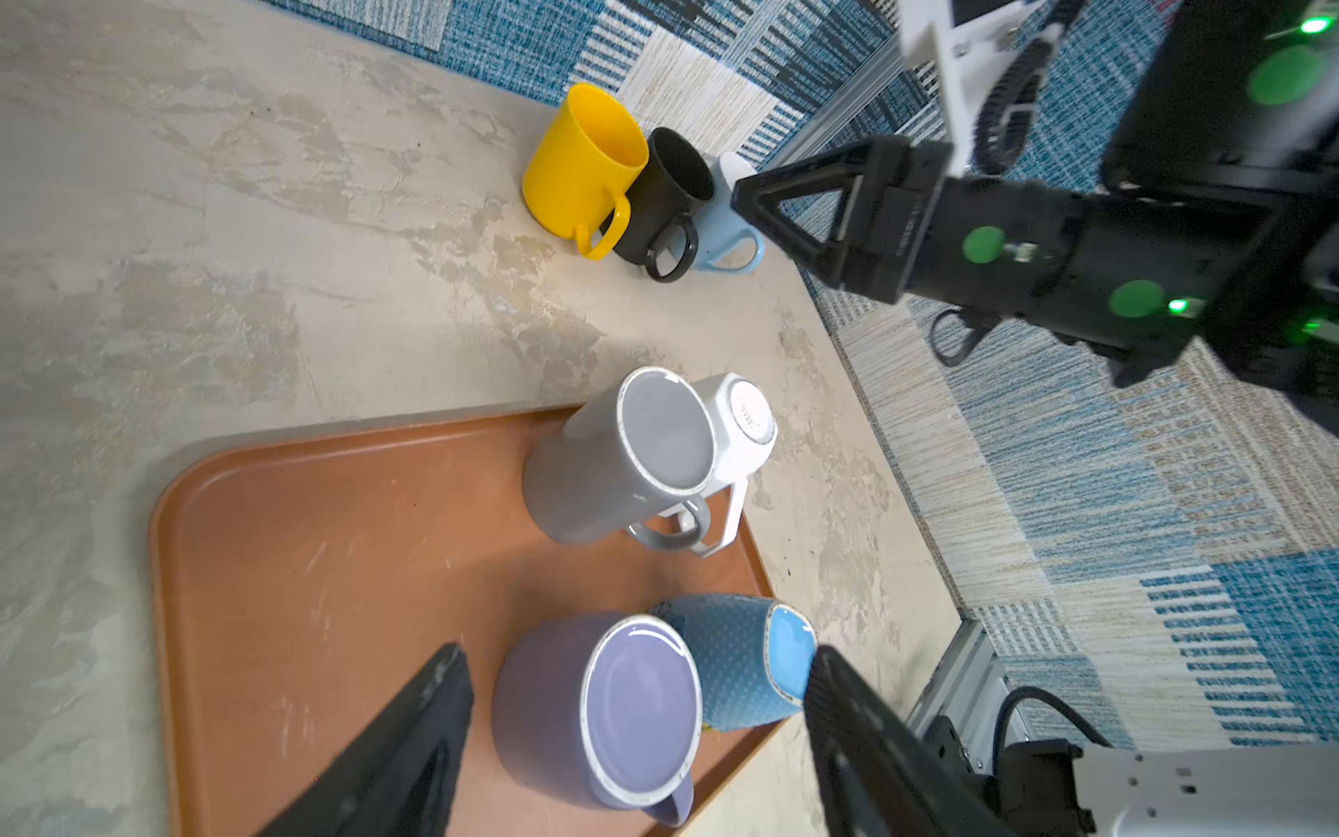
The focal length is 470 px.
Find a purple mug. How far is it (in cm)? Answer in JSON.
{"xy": [597, 695], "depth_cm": 21.6}
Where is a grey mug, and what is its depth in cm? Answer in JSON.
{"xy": [630, 460], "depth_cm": 24.4}
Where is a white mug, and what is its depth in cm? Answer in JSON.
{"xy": [741, 416], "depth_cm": 32.3}
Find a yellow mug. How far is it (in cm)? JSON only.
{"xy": [588, 161], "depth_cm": 37.6}
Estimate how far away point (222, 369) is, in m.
0.25
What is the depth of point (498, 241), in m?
0.40
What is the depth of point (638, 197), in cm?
44.8
